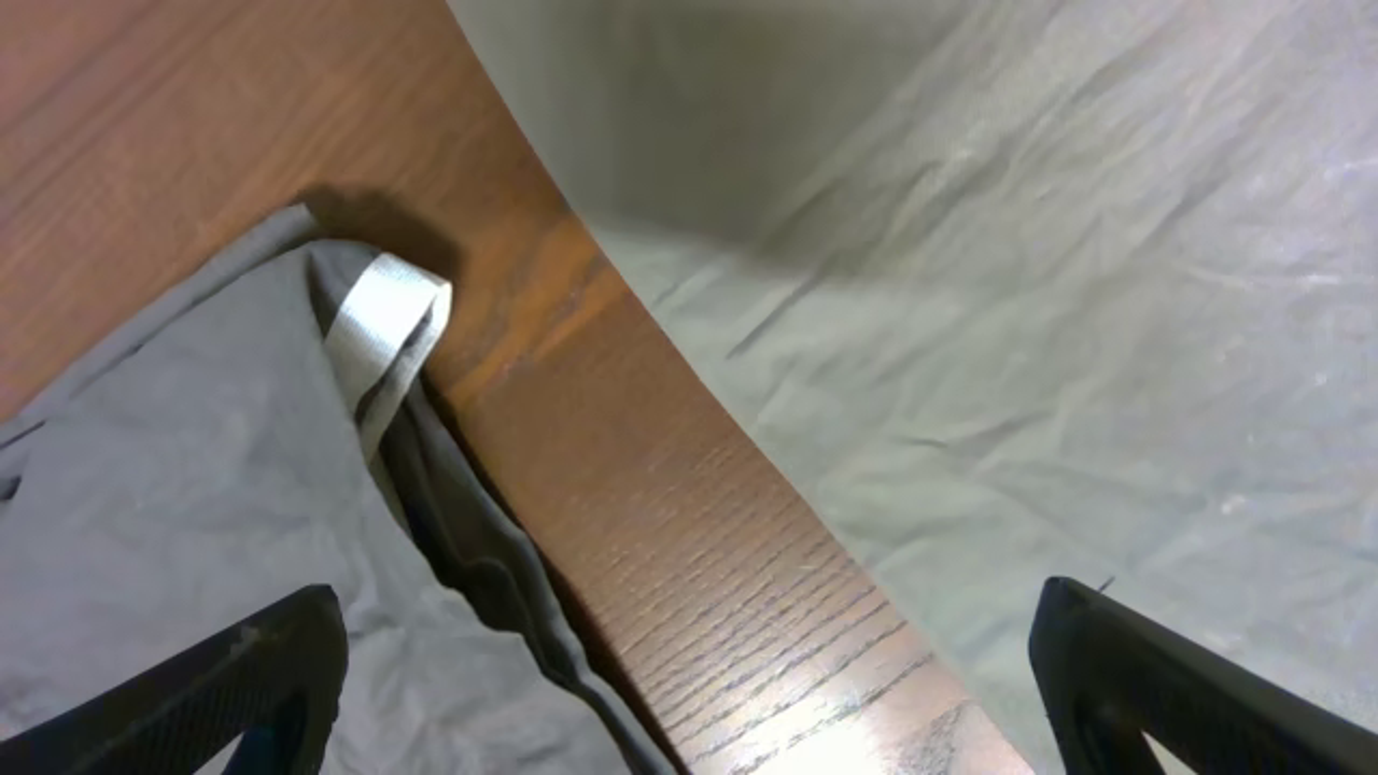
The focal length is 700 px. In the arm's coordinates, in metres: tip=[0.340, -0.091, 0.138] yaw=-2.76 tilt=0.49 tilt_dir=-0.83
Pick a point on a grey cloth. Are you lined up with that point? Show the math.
Grey cloth: pixel (194, 504)
Going straight down, the gripper lands at: (762, 498)
Error right in the image ≈ -0.218 m
Error up in the image ≈ -0.008 m
Image right, in the arm's axes = (cos(yaw), sin(yaw)) = (cos(-2.76), sin(-2.76)) = (-0.928, -0.372)
Image up, in the arm's axes = (-sin(yaw), cos(yaw)) = (0.372, -0.928)
Move = error right · image right + error up · image up = -0.218 · (-0.928, -0.372) + (-0.008) · (0.372, -0.928) = (0.199, 0.089) m
Target = tip + move = (0.340, -0.091) + (0.199, 0.089) = (0.539, -0.002) m
Distance to move = √(0.199² + 0.089²) = 0.218 m
Lined up (within 0.02 m)? 0.218 ≥ 0.02, so no
